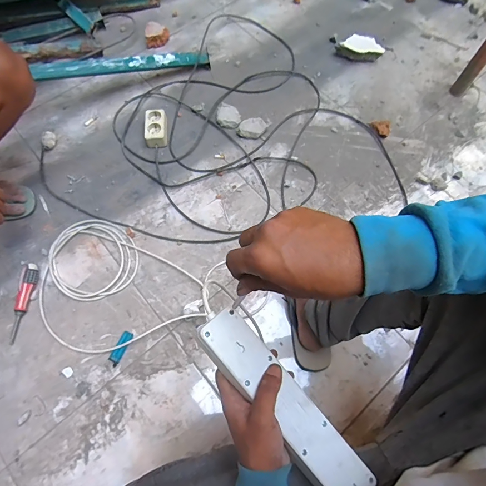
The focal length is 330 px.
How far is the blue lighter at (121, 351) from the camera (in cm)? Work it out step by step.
Opposite edges: (131, 332), (112, 365)
Physical span parallel to the image plane ≈ 8.4 cm
Span in pixels = √((131 − 112)² + (365 − 332)²) = 38 px
Depth = focal length × physical span ÷ span in pixels = 330 × 8.4 ÷ 38 = 72.9 cm
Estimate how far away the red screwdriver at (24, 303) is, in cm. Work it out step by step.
Opposite edges: (33, 263), (13, 344)
Physical span parallel to the image plane ≈ 19.0 cm
Span in pixels = √((33 − 13)² + (344 − 263)²) = 83 px
Depth = focal length × physical span ÷ span in pixels = 330 × 19.0 ÷ 83 = 75.5 cm
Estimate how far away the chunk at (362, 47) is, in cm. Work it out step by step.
Opposite edges: (336, 44), (384, 53)
Physical span parallel to the image plane ≈ 15.5 cm
Span in pixels = √((384 − 336)² + (53 − 44)²) = 49 px
Depth = focal length × physical span ÷ span in pixels = 330 × 15.5 ÷ 49 = 104.4 cm
